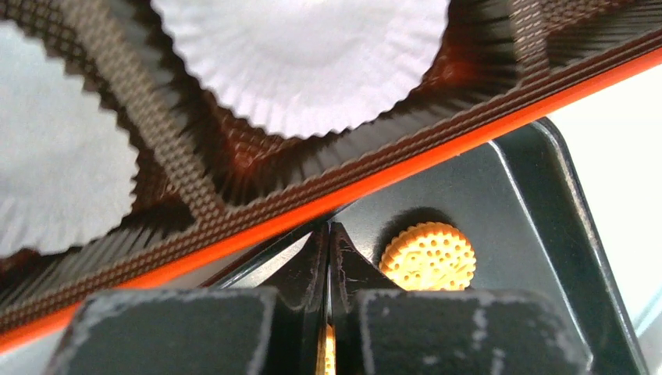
Question: How far back from the lens is the spot at pixel [544, 181]?
(A) 15 cm
(B) 30 cm
Answer: A

Question: What depth would a depth sensor at the camera report for the spot at pixel [133, 319]?
(A) 3 cm
(B) 6 cm
(C) 10 cm
Answer: A

Question: Can you estimate how far the spot at pixel [133, 319] is from the spot at pixel [544, 181]?
(A) 27 cm
(B) 16 cm
(C) 10 cm
Answer: B

Question: Determine whether the spot at pixel [489, 189] is positioned at a distance of less than 11 cm from the camera.
(A) No
(B) Yes
Answer: A

